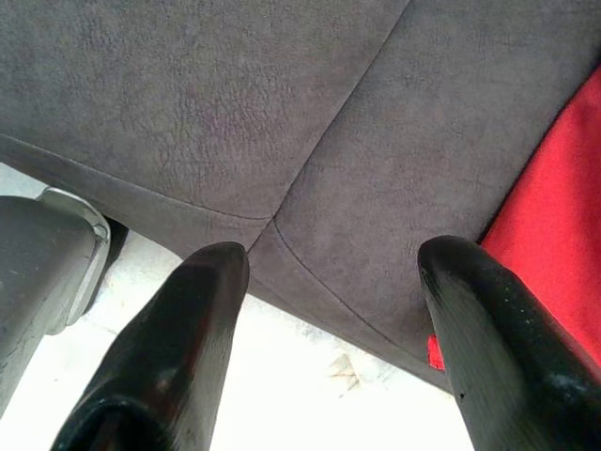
In this picture, how far from the camera is the spot at (165, 47)? Report lengths in centimetres. Digits only. Answer: 19.4
From the camera's point of view, is the spot at (132, 204) or the spot at (85, 216) farther away? Answer: spot at (85, 216)
Which is closest to the camera between the spot at (142, 221) and the spot at (151, 31)? Answer: spot at (151, 31)
From this vantage point, how far off is the spot at (180, 295)? Report lengths in centimetres. Digits only. Answer: 6.9
From where this photo was taken, how far away is the spot at (341, 167)? Report lengths in centimetres. Digits only. Answer: 25.0
Find the real distance, not the image one, between the spot at (341, 167) and the spot at (151, 31). Report lengths in centimetres. Digits only. Answer: 13.3
